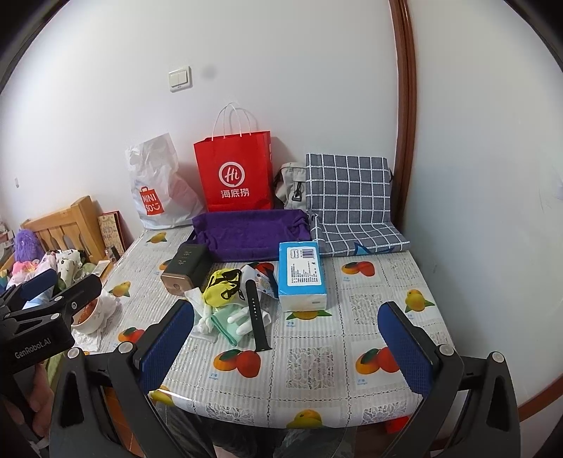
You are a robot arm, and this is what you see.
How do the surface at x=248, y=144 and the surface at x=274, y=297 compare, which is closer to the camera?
Of the surface at x=248, y=144 and the surface at x=274, y=297, the camera is closer to the surface at x=274, y=297.
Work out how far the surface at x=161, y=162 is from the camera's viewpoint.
In camera coordinates, the surface at x=161, y=162 has a depth of 55 centimetres.
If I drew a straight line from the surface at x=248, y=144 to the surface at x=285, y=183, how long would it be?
The real-world distance between the surface at x=248, y=144 and the surface at x=285, y=183 is approximately 17 centimetres.
